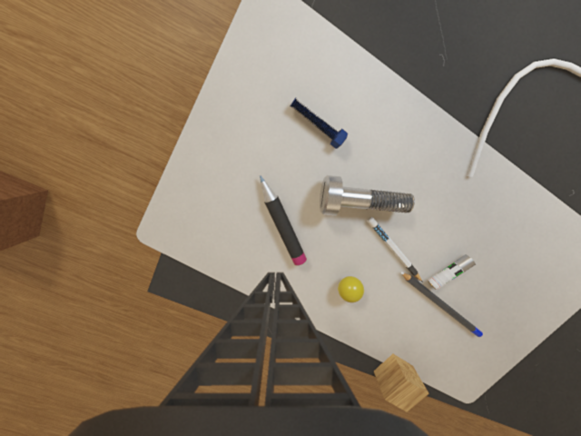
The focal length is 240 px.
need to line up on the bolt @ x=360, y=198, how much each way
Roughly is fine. right: 74 mm / up: 29 mm
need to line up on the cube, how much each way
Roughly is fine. right: 140 mm / down: 193 mm
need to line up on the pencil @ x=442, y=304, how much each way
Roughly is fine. right: 189 mm / down: 106 mm
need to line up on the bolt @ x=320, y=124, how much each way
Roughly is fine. right: 37 mm / up: 93 mm
